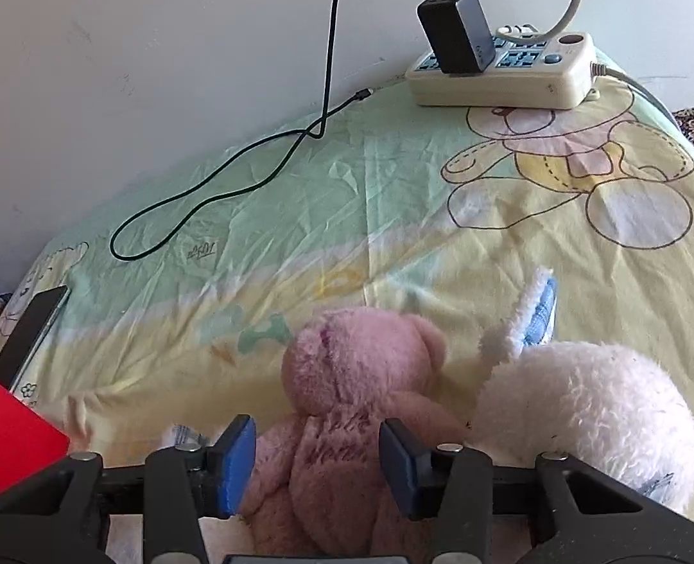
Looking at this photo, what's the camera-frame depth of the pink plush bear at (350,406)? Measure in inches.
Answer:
6.8 in
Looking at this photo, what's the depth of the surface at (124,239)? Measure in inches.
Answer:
19.2 in
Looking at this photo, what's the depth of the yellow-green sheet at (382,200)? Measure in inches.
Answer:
13.2 in
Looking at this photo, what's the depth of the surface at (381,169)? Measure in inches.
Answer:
14.4 in
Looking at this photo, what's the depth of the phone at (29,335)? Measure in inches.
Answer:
16.4 in
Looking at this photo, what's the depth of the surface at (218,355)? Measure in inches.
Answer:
11.1 in
